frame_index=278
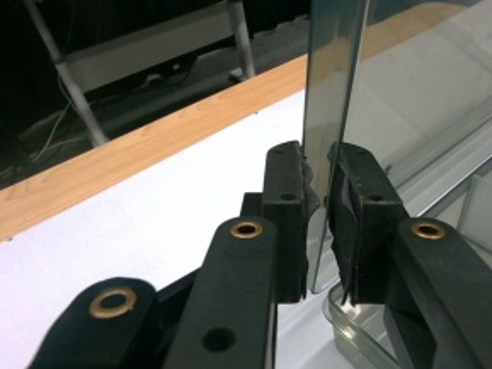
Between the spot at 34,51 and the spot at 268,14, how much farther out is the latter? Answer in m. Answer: 0.54 meters
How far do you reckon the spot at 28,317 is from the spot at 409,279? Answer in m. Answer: 0.21 meters
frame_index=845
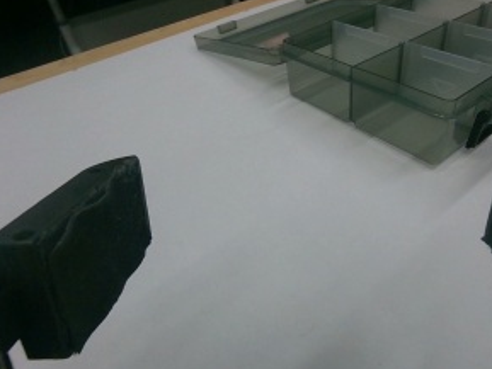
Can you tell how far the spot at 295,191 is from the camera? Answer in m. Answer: 0.20 meters
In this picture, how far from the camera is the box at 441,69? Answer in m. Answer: 0.21 meters
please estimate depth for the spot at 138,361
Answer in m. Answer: 0.14 meters
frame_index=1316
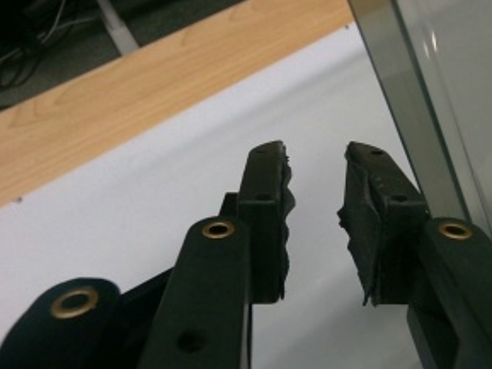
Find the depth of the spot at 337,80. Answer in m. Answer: 0.20 meters
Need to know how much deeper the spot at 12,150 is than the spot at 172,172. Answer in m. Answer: 0.05 meters
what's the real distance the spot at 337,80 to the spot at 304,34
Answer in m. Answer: 0.08 meters
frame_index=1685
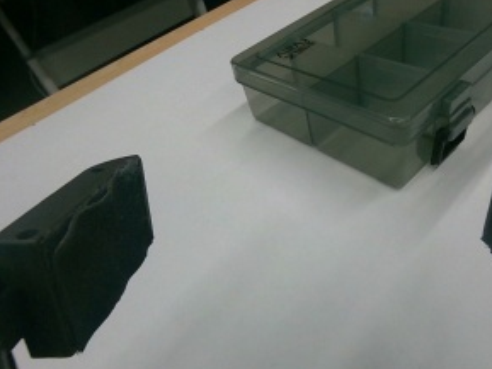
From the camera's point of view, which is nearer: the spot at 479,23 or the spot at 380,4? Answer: The spot at 479,23
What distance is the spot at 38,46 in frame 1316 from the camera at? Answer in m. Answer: 1.40 meters
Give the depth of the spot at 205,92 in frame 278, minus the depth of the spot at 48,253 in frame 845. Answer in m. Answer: 1.76 meters
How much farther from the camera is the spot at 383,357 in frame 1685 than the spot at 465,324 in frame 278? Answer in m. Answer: 0.09 meters
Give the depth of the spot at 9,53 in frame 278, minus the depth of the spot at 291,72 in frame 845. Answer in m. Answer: 1.17 meters
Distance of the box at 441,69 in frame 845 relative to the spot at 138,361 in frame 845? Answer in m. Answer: 0.22 meters
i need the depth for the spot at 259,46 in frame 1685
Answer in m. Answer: 0.25 meters
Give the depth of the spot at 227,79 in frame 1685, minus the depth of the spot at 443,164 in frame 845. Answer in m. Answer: 0.13 meters
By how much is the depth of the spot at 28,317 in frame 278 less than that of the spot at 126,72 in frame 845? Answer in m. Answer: 0.14 meters
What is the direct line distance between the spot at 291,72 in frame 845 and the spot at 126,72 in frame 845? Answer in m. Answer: 0.17 meters
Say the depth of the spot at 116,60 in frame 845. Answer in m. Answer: 0.37 meters
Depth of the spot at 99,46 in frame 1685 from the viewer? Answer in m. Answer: 1.58 meters
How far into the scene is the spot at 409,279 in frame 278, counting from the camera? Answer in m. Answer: 0.06 meters
